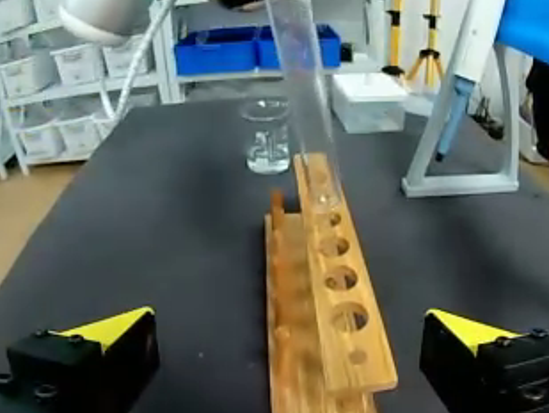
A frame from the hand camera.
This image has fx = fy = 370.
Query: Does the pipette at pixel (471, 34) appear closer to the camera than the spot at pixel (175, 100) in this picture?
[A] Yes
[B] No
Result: A
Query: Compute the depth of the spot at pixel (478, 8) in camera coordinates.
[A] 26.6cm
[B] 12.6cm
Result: A
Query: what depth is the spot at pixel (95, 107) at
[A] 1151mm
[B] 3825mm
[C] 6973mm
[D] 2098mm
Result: D
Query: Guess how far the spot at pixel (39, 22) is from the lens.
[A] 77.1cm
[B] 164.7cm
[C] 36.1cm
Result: B
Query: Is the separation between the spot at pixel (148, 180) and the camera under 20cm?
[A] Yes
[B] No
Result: B
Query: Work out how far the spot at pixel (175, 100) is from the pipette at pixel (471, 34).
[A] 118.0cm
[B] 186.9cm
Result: B
